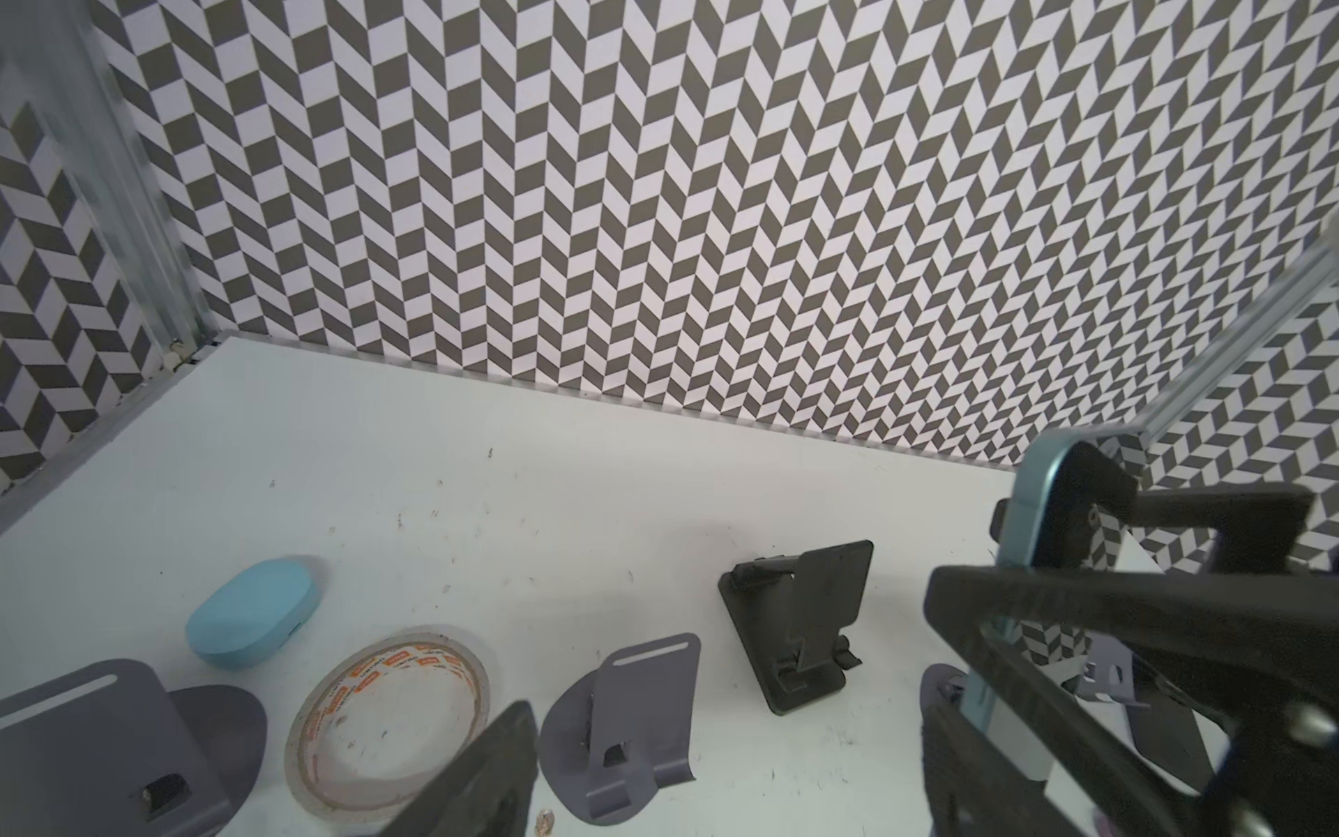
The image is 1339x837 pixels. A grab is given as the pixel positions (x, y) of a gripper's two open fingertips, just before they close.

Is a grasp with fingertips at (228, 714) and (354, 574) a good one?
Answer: No

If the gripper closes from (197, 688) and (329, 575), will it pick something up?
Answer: Yes

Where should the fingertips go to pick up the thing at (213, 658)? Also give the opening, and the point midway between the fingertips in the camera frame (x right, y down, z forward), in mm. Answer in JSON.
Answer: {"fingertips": [[183, 697], [326, 562]], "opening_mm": 88, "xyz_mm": [-281, 94, 286]}

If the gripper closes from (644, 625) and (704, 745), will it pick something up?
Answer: Yes

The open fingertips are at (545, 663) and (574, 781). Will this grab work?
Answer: No

